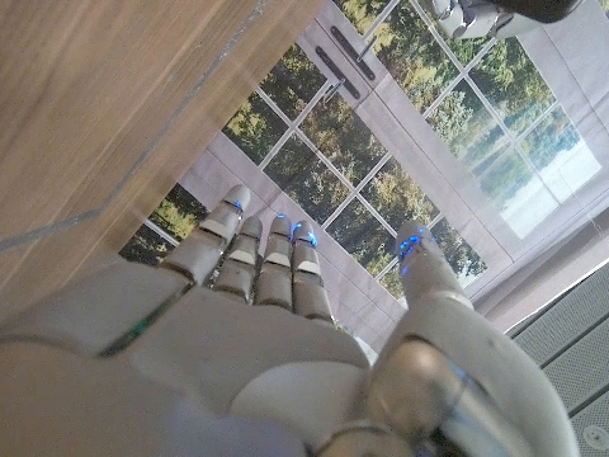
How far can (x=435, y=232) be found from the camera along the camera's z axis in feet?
2.330

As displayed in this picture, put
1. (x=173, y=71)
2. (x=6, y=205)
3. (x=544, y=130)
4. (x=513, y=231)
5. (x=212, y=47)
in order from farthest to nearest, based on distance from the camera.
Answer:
(x=513, y=231), (x=544, y=130), (x=212, y=47), (x=173, y=71), (x=6, y=205)

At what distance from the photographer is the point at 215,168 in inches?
26.67

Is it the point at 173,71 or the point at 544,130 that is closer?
the point at 173,71

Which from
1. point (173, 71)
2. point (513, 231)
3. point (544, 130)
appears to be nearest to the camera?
point (173, 71)

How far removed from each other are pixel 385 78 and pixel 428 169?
216 mm

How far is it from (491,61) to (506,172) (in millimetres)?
233

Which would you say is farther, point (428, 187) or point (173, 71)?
point (428, 187)

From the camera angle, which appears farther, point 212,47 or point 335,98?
point 335,98

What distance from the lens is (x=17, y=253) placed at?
33.6 cm

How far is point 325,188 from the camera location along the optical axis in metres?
0.685

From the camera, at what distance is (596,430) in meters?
0.978

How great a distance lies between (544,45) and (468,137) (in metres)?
0.222

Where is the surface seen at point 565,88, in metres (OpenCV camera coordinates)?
(0.587, -0.291, 0.604)

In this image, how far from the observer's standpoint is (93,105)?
25.5 cm

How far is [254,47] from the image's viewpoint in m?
0.444

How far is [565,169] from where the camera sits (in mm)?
649

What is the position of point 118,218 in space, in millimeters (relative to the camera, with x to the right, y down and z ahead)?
(-324, -15, 526)

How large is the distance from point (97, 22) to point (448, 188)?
27.01 inches

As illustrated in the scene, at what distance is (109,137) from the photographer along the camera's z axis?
310 mm

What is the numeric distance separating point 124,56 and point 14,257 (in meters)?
0.252

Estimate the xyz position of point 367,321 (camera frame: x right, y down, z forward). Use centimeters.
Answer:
(18.3, 24.7, 79.2)

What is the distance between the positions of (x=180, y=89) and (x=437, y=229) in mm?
622
